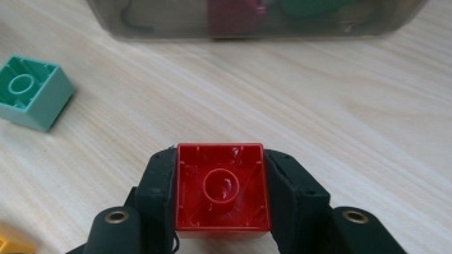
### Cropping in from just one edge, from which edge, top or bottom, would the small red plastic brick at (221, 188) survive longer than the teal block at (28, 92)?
Top.

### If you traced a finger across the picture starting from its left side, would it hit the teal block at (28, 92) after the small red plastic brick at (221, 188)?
No.

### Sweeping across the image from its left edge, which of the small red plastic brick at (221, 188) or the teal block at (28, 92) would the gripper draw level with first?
The teal block.

